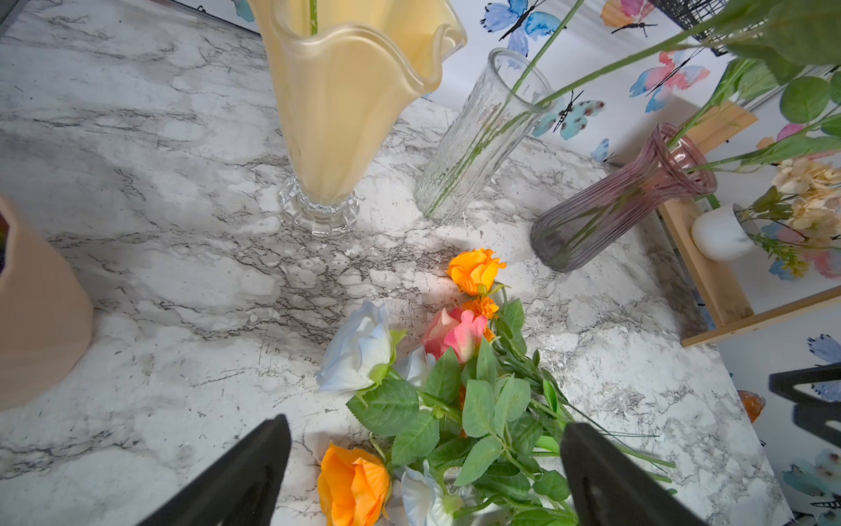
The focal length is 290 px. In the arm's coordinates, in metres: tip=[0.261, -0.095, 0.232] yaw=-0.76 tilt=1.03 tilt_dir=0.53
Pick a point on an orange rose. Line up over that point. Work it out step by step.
Orange rose: pixel (355, 481)
Where the gripper would land: (325, 439)
Error right in the image ≈ 0.019 m
Error up in the image ≈ -0.026 m
Image right, in the arm's axes = (cos(yaw), sin(yaw)) = (cos(-0.76), sin(-0.76)) = (0.725, -0.689)
Image up, in the arm's axes = (-sin(yaw), cos(yaw)) = (0.689, 0.725)
Move = error right · image right + error up · image up = 0.019 · (0.725, -0.689) + (-0.026) · (0.689, 0.725) = (-0.004, -0.032) m
New position = tip + move = (0.261, -0.095) + (-0.004, -0.032) = (0.257, -0.127) m
Length of the move = √((-0.004)² + (-0.032)²) = 0.032 m
Lined up before moving (within 0.02 m)? 0.032 ≥ 0.02, so no
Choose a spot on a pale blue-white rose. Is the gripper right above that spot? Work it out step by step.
Pale blue-white rose: pixel (360, 346)
Where the gripper would land: (325, 439)
Error right in the image ≈ 0.001 m
Error up in the image ≈ 0.054 m
Image right, in the arm's axes = (cos(yaw), sin(yaw)) = (cos(-0.76), sin(-0.76)) = (0.725, -0.689)
Image up, in the arm's axes = (-sin(yaw), cos(yaw)) = (0.689, 0.725)
Move = error right · image right + error up · image up = 0.001 · (0.725, -0.689) + 0.054 · (0.689, 0.725) = (0.038, 0.038) m
New position = tip + move = (0.261, -0.095) + (0.038, 0.038) = (0.299, -0.057) m
Length of the move = √(0.038² + 0.038²) = 0.054 m
Lined up (within 0.02 m)? 0.054 ≥ 0.02, so no
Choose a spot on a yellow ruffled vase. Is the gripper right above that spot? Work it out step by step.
Yellow ruffled vase: pixel (348, 73)
Where the gripper would land: (325, 439)
Error right in the image ≈ -0.044 m, ignoring height (the point only appears right of the landing spot because of the viewpoint)
Error up in the image ≈ 0.172 m
Image right, in the arm's axes = (cos(yaw), sin(yaw)) = (cos(-0.76), sin(-0.76)) = (0.725, -0.689)
Image up, in the arm's axes = (-sin(yaw), cos(yaw)) = (0.689, 0.725)
Move = error right · image right + error up · image up = -0.044 · (0.725, -0.689) + 0.172 · (0.689, 0.725) = (0.087, 0.155) m
New position = tip + move = (0.261, -0.095) + (0.087, 0.155) = (0.348, 0.060) m
Length of the move = √(0.087² + 0.155²) = 0.178 m
Lined up (within 0.02 m)? 0.178 ≥ 0.02, so no
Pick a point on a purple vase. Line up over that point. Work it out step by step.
Purple vase: pixel (588, 222)
Where the gripper would land: (325, 439)
Error right in the image ≈ 0.296 m
Error up in the image ≈ 0.245 m
Image right, in the arm's axes = (cos(yaw), sin(yaw)) = (cos(-0.76), sin(-0.76)) = (0.725, -0.689)
Image up, in the arm's axes = (-sin(yaw), cos(yaw)) = (0.689, 0.725)
Move = error right · image right + error up · image up = 0.296 · (0.725, -0.689) + 0.245 · (0.689, 0.725) = (0.383, -0.026) m
New position = tip + move = (0.261, -0.095) + (0.383, -0.026) = (0.644, -0.121) m
Length of the move = √(0.383² + (-0.026)²) = 0.384 m
Lined up before moving (within 0.02 m)? 0.384 ≥ 0.02, so no
